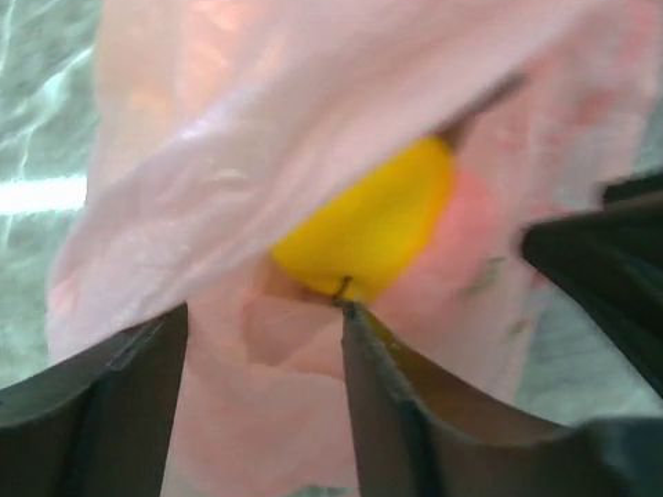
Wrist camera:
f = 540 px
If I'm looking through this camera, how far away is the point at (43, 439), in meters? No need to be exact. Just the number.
0.06
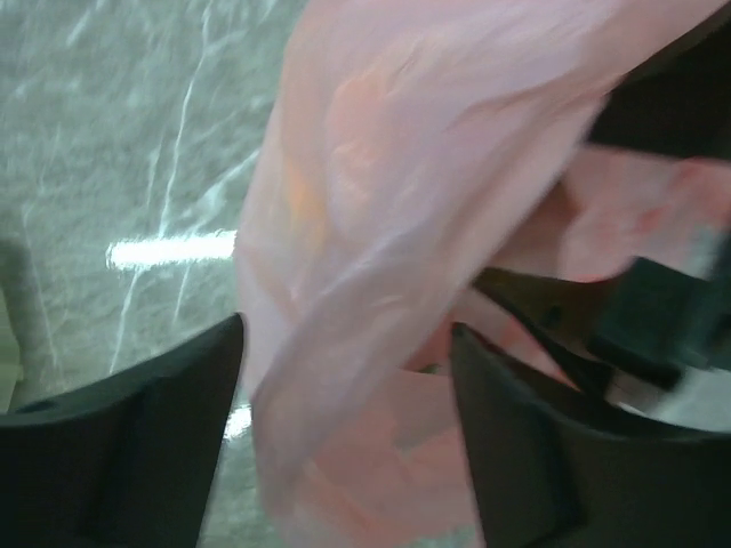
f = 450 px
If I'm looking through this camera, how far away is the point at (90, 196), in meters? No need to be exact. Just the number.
0.27
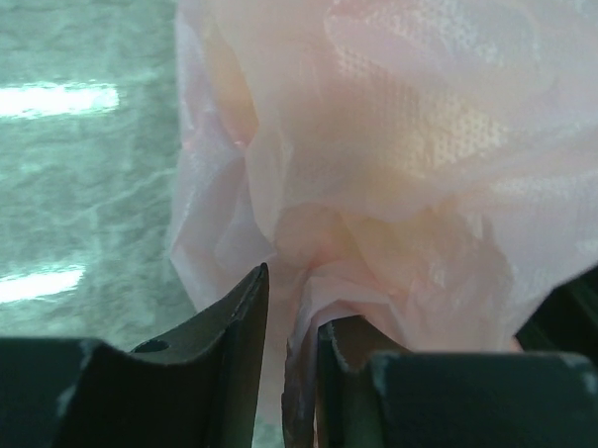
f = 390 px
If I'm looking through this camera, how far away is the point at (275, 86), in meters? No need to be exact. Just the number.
0.17
